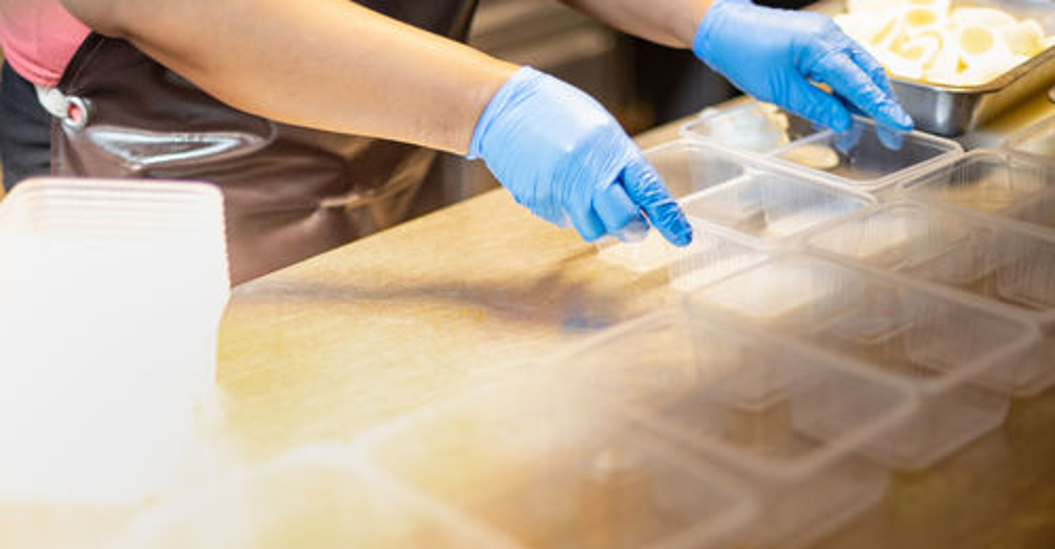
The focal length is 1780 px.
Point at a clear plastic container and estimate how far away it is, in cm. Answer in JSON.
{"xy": [887, 341], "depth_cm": 96.7}
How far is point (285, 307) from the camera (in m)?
1.09
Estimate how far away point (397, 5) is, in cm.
130.7
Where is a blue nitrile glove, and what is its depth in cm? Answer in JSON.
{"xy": [572, 161], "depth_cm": 104.5}
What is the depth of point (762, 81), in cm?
127.9
